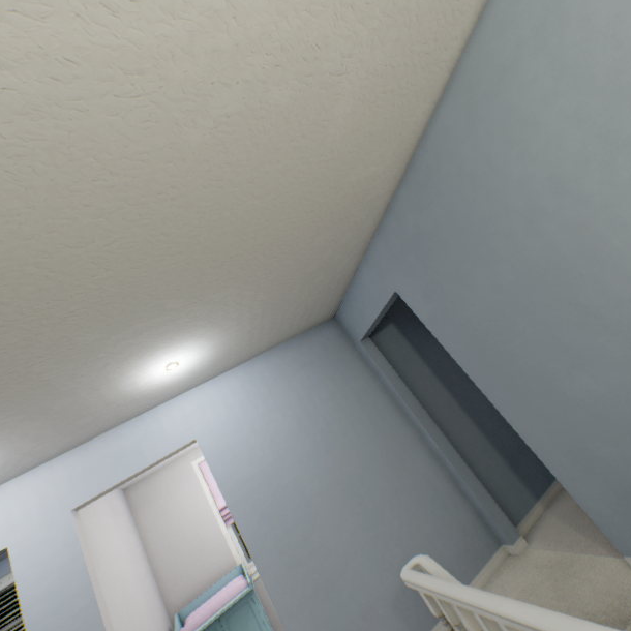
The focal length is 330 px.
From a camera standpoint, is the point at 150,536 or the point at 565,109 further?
the point at 150,536

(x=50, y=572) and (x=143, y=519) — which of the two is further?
(x=143, y=519)

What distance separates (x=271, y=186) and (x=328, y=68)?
509 millimetres

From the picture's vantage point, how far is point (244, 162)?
1325 mm

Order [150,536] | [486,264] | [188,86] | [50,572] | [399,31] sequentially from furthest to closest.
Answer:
[150,536] > [50,572] > [486,264] > [399,31] > [188,86]

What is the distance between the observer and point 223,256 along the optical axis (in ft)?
5.63

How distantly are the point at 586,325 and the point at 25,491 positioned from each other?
142 inches

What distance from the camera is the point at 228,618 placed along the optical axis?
11.4 ft

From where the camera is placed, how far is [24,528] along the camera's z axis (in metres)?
2.23

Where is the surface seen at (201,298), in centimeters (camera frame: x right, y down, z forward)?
(-66, -10, 190)

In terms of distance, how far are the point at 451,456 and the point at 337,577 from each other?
132cm

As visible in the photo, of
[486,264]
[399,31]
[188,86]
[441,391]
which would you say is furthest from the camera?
[441,391]

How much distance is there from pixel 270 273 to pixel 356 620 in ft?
8.07

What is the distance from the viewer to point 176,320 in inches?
76.1

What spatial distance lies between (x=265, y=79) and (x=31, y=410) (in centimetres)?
206

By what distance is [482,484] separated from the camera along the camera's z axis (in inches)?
118

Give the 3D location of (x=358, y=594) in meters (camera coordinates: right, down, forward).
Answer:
(0.31, 1.99, 2.42)

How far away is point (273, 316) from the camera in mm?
2661

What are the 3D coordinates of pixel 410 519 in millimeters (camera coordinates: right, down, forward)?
(767, 1656, 2731)

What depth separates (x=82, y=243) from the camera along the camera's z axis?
1.20 m

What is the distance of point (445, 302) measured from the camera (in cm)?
222

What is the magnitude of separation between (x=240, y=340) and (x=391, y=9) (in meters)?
2.18

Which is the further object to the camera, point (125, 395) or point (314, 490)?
point (314, 490)
